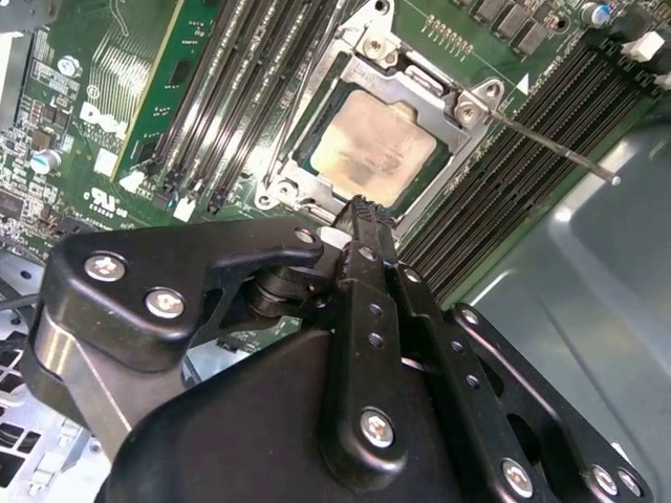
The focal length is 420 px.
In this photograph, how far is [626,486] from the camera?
0.08 m

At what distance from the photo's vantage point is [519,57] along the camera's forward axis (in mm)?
163

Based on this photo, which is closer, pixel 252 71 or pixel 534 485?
pixel 534 485

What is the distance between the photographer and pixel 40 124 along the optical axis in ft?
0.57

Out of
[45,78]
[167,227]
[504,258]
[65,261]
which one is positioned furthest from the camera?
[504,258]

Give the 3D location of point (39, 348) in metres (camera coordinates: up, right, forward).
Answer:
(-0.017, -0.051, 0.071)

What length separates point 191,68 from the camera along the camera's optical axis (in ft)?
0.51

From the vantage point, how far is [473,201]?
0.19 m

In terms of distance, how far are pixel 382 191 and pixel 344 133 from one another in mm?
31

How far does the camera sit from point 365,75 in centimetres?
16.0

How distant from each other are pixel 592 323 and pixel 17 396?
11.07 inches

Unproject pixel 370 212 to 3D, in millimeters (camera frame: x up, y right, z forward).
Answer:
(14, 14, 156)

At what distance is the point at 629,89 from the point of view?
0.17 m

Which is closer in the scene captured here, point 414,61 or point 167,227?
point 167,227

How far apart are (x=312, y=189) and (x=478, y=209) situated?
79 millimetres

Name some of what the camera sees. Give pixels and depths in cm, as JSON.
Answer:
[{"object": "cpu", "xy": [383, 147], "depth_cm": 17.4}]

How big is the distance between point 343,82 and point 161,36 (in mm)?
72

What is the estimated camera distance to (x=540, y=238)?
199 millimetres
